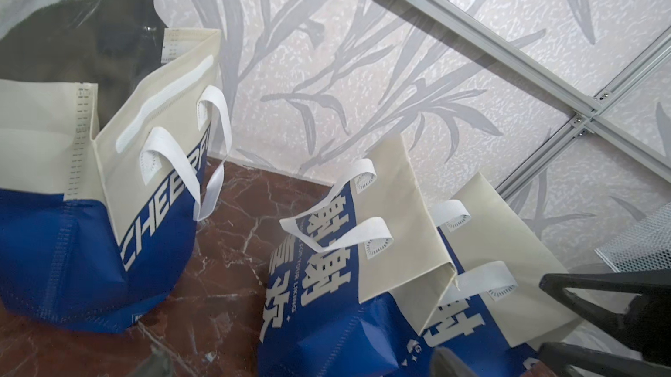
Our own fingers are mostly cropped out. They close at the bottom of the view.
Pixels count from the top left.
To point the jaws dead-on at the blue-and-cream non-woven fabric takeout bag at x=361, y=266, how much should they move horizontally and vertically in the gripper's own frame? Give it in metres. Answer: 0.055 m right and 0.083 m down
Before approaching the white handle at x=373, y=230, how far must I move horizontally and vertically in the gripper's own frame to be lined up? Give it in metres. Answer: 0.065 m right and 0.054 m down
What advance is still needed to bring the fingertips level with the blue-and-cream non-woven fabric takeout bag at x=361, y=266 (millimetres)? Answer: 149 mm
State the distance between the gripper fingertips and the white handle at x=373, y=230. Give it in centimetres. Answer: 18.2 cm
